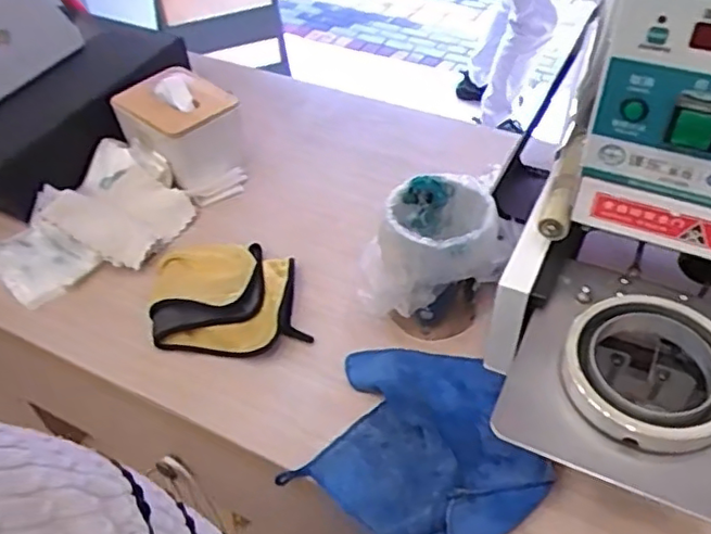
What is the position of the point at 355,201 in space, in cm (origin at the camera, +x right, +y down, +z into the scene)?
(0.0, -9.1, 90.8)

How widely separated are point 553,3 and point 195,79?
4.261 feet

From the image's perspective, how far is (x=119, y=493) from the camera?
23.3cm

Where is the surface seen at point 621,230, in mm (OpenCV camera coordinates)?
(209, -29, 518)

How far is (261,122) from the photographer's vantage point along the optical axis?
97.8 cm

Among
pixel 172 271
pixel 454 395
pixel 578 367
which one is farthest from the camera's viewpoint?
pixel 172 271

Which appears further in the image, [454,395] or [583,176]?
[454,395]

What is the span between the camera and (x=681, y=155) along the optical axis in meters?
0.442

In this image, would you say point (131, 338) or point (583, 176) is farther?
point (131, 338)

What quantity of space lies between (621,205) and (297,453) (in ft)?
1.206

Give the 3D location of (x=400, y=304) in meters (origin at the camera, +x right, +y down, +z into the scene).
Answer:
(0.045, 0.038, 0.670)

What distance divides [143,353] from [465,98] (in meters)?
2.084

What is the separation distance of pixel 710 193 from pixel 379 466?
1.193 feet

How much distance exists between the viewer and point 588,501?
1.905ft

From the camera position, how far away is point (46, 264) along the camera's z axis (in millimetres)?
800

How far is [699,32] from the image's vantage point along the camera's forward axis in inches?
15.17

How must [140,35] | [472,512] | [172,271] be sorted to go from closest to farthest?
1. [472,512]
2. [172,271]
3. [140,35]

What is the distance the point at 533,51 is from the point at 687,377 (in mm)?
1701

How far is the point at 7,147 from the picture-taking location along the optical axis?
835 mm

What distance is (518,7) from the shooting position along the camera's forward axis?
6.313 ft

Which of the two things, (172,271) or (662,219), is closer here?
(662,219)

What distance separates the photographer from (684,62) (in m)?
0.403

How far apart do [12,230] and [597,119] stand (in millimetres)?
735
